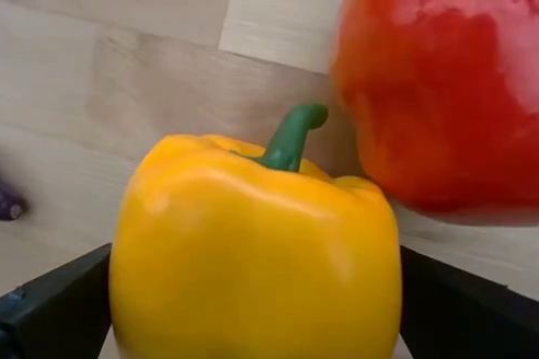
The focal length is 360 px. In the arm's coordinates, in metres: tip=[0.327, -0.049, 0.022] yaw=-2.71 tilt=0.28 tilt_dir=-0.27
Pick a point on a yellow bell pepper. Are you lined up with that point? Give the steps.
Yellow bell pepper: at (250, 273)
Where the gripper would land: (256, 259)
Gap right in the image ≈ 0.002 m
Gap up in the image ≈ 0.010 m (as if seen from straight overhead; perspective puts the point's pixel below the landing spot)
Image right, in the arm's axes = (cos(yaw), sin(yaw)) = (cos(-2.71), sin(-2.71)) = (-0.908, -0.418)
Image up, in the arm's axes = (-sin(yaw), cos(yaw)) = (0.418, -0.908)
Move = gap right × image right + gap up × image up = 0.002 × (-0.908, -0.418) + 0.010 × (0.418, -0.908) = (0.002, -0.010) m
New position = tip + move = (0.327, -0.049) + (0.002, -0.010) = (0.329, -0.059) m
Distance to move = √(0.002² + (-0.010)²) = 0.010 m
Lined up (within 0.02 m)? 0.010 < 0.02, so yes
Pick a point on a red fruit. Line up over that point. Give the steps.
Red fruit: at (453, 99)
Where the gripper would land: (256, 259)
Gap right in the image ≈ 0.042 m
Gap up in the image ≈ 0.045 m
Image right, in the arm's axes = (cos(yaw), sin(yaw)) = (cos(-2.71), sin(-2.71)) = (-0.908, -0.418)
Image up, in the arm's axes = (-sin(yaw), cos(yaw)) = (0.418, -0.908)
Move = gap right × image right + gap up × image up = 0.042 × (-0.908, -0.418) + 0.045 × (0.418, -0.908) = (-0.019, -0.058) m
New position = tip + move = (0.327, -0.049) + (-0.019, -0.058) = (0.308, -0.107) m
Distance to move = √((-0.019)² + (-0.058)²) = 0.061 m
Already lined up (within 0.02 m)? 0.061 ≥ 0.02, so no
